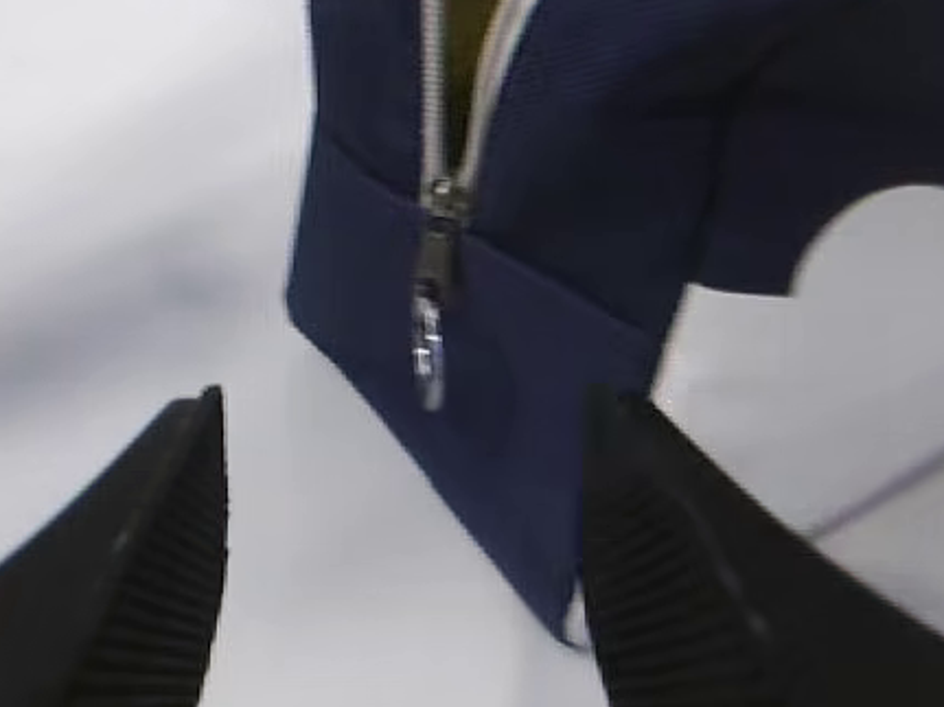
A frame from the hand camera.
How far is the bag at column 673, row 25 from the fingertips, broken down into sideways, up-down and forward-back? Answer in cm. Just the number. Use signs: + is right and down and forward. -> [+4, -3, +7]
